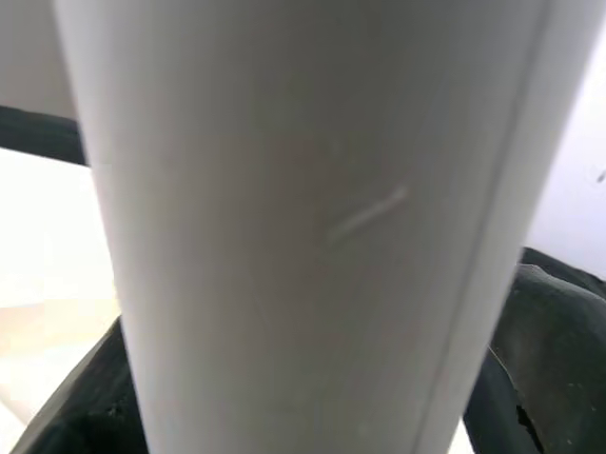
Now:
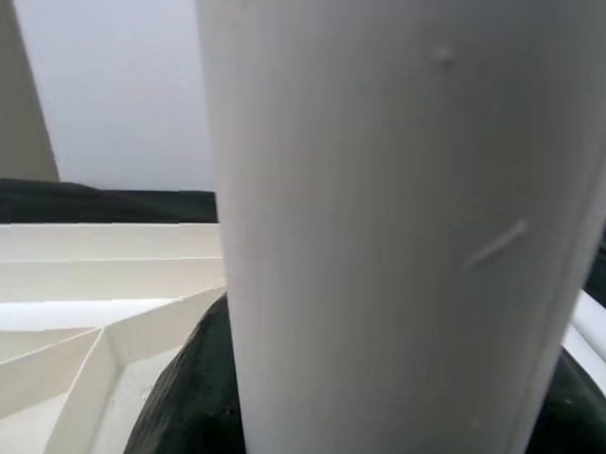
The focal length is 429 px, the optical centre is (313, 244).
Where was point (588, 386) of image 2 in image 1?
on the gripper
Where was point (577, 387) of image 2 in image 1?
on the gripper
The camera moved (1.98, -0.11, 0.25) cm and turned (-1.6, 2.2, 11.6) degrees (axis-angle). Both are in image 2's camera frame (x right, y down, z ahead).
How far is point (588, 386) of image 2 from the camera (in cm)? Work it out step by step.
Same point in image 1: it moves with the camera, so can't triangulate
Depth by eye ≈ 6.6 cm
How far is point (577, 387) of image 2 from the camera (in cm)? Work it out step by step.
Same point in image 1: it moves with the camera, so can't triangulate
Depth by eye ≈ 6.6 cm
